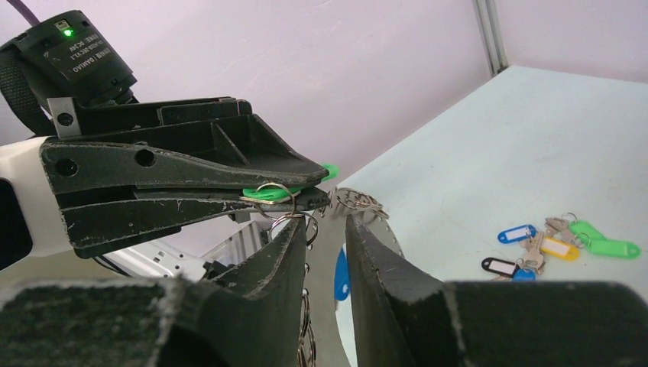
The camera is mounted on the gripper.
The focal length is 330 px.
Question: Which direction, right or left as seen by the camera, moves the blue tag at 513,235 horizontally farther from the green-tagged key at 270,194?
Answer: right

Question: Pulling the blue tag at 513,235 to centre it in the picture: is the leading edge its right or left side?
Answer: left

Question: If the arm is centered on the green-tagged key at 270,194 and needs to be centered on the green tag at 608,248, does it move left or right in the camera view?
Answer: right

Question: If an ultrasonic sensor beside the lens pinged both, which echo would return first: the green-tagged key at 270,194 or the blue tag at 513,235?
Answer: the green-tagged key

Question: To make the blue tag at 513,235 as far from the camera as the green-tagged key at 270,194, which way would the blue tag at 513,235 need to move, away from the camera or toward the camera?
Answer: toward the camera

